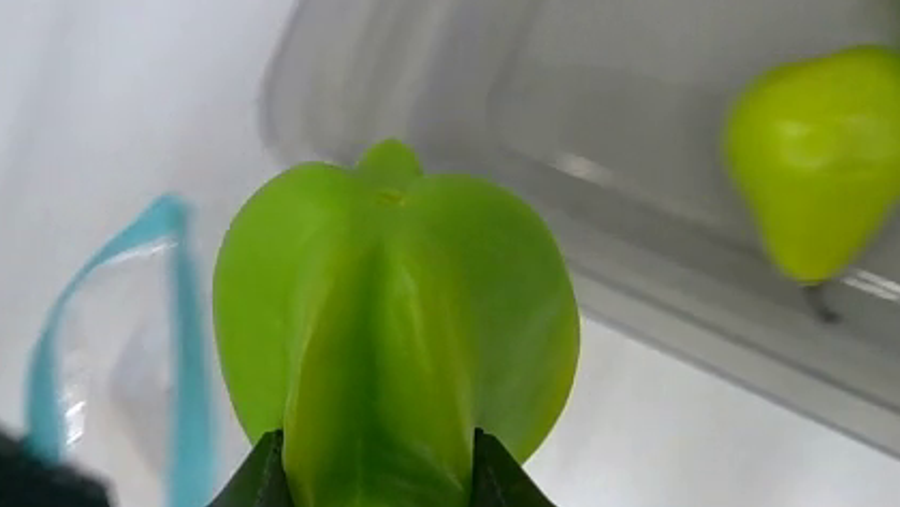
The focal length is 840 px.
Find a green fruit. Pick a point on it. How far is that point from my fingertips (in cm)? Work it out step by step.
Where the fingertips would meet: pixel (383, 452), depth ≈ 14.9 cm
Green fruit: pixel (830, 134), depth ≈ 30.9 cm
Forward = object depth − fingertip depth = 30.9 − 14.9 = 16.0 cm
Right of the fingertips ≈ 16.3 cm
Down from the fingertips ≈ -9.6 cm
Distance = √(forward² + right² + down²) = √(16.0² + 16.3² + (-9.6)²) = 24.8 cm
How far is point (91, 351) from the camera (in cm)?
51.0
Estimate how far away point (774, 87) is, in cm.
32.0
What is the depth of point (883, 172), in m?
0.31
